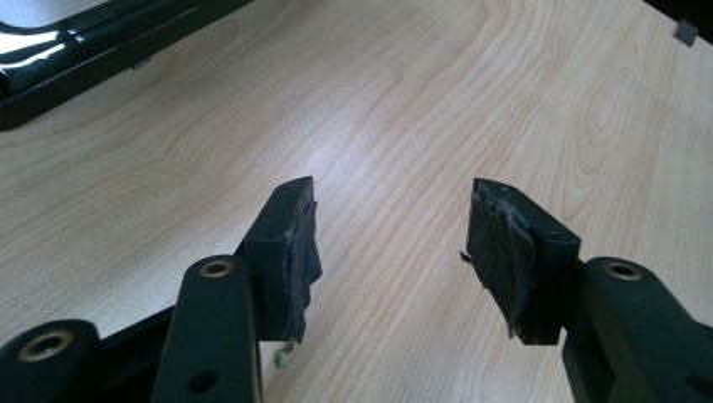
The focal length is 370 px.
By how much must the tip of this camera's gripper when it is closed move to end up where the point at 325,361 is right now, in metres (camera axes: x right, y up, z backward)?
(-0.022, -0.059, -0.028)

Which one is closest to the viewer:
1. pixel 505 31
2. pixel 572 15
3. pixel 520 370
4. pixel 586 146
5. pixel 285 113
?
pixel 520 370

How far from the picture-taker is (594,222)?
8.41 inches

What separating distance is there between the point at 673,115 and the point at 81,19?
409 millimetres

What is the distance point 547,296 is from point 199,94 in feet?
0.57

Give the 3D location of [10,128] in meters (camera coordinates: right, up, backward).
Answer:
(-0.142, 0.030, -0.149)

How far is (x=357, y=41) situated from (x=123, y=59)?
0.13 metres

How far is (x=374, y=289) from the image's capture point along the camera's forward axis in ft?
0.52

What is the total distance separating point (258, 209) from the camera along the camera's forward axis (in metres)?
0.16

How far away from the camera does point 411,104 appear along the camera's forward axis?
8.61 inches

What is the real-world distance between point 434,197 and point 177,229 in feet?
0.40

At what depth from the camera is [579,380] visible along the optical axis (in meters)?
0.07

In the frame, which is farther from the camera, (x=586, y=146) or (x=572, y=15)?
(x=572, y=15)

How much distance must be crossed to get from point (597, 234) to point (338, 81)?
0.572ft

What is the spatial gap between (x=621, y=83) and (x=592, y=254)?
0.597 feet

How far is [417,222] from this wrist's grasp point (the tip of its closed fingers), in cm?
7.2

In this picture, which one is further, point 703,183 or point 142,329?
point 703,183

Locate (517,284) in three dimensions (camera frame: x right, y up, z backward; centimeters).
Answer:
(3.6, -1.9, -8.3)

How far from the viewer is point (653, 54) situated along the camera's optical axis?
0.34 metres

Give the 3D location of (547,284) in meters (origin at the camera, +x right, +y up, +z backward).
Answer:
(0.040, -0.017, -0.076)

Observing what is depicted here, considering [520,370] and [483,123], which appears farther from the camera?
[483,123]

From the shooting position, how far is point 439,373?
0.15 m

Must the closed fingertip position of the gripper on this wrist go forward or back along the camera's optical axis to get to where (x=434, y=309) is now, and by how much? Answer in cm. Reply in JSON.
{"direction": "forward", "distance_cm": 5.0}

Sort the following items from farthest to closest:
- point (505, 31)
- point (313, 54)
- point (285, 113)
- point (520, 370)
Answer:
point (505, 31) → point (313, 54) → point (285, 113) → point (520, 370)

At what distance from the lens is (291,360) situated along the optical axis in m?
0.14

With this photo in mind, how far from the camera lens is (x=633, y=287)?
65 millimetres

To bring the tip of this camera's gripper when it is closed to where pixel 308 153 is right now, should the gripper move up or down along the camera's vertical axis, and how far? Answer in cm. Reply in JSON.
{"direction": "up", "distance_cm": 2.6}
